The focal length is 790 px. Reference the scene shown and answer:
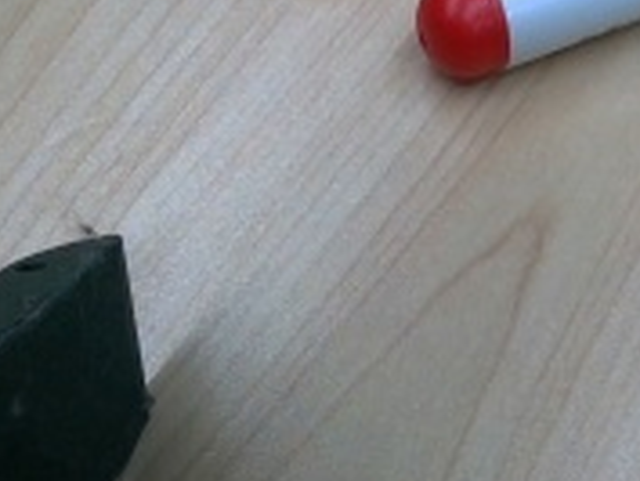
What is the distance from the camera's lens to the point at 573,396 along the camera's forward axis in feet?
0.31

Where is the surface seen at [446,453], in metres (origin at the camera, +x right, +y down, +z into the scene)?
(0.015, 0.026, 0.093)

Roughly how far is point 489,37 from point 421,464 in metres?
0.06

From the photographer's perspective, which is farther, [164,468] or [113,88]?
[113,88]

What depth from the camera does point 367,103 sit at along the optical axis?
4.64 inches

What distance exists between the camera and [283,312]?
0.10 meters

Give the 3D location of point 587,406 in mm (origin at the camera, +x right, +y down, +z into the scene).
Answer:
(33, 21, 93)

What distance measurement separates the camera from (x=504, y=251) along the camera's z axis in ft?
0.34

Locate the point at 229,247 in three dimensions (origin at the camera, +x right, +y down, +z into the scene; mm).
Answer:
(-12, 1, 109)

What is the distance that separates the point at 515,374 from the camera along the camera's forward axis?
0.10 meters

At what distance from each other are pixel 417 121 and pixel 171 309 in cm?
4.4

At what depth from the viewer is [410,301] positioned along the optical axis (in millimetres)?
103

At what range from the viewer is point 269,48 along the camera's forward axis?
0.408 feet

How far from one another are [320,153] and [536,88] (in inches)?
1.33

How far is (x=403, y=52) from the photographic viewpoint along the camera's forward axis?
0.12 metres

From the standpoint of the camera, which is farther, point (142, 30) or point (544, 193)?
point (142, 30)

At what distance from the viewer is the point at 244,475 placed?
95 mm

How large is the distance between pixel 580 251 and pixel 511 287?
1.1 cm

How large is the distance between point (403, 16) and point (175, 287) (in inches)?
2.16

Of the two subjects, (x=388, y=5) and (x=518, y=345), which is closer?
(x=518, y=345)
